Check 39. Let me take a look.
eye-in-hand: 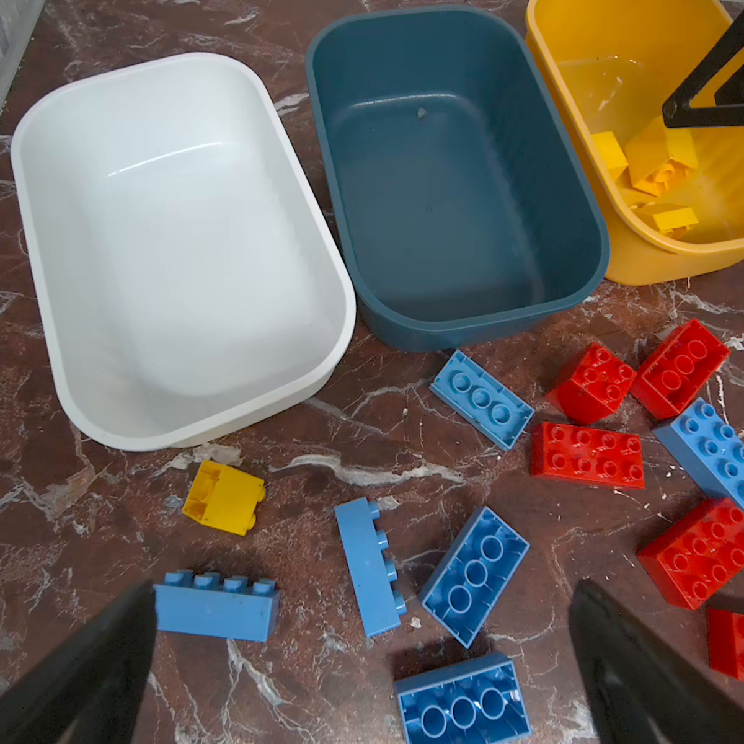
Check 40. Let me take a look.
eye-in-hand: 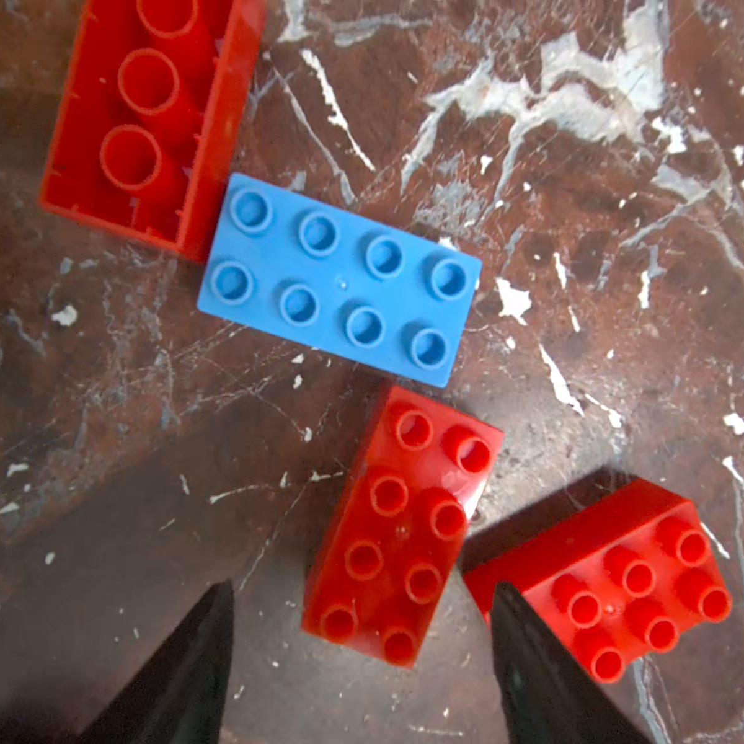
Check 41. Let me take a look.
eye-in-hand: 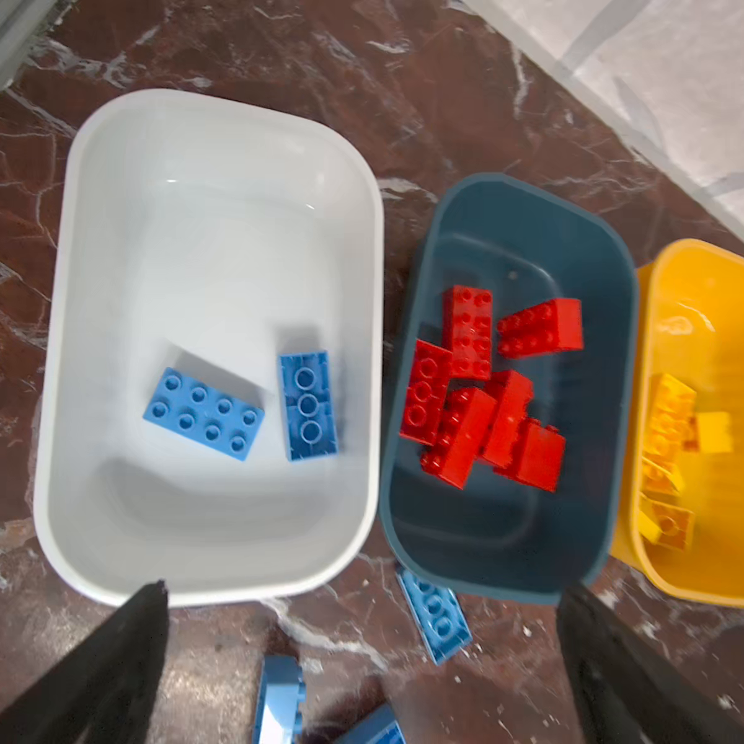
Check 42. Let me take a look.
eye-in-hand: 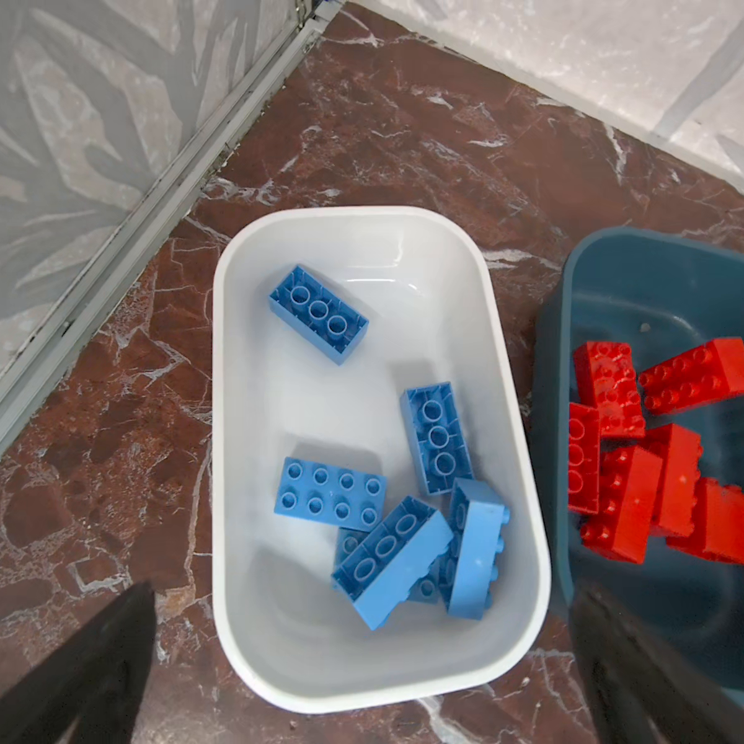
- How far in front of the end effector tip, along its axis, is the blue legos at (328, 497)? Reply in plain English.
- 130 millimeters in the pointing direction.
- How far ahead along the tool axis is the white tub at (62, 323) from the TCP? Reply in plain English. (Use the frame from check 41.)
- Estimated 124 millimeters.
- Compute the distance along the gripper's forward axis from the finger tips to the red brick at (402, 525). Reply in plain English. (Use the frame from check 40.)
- Approximately 16 millimeters.
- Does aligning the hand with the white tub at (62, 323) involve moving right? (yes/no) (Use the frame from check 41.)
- no
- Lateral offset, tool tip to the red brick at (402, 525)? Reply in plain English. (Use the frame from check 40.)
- About 11 millimeters to the right.
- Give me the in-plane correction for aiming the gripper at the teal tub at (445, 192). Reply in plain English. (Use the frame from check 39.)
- 73 millimeters to the right and 57 millimeters up, roughly.
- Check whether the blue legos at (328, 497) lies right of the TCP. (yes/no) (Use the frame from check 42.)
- no
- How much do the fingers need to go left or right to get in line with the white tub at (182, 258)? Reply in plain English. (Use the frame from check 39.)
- Approximately 130 millimeters to the left.
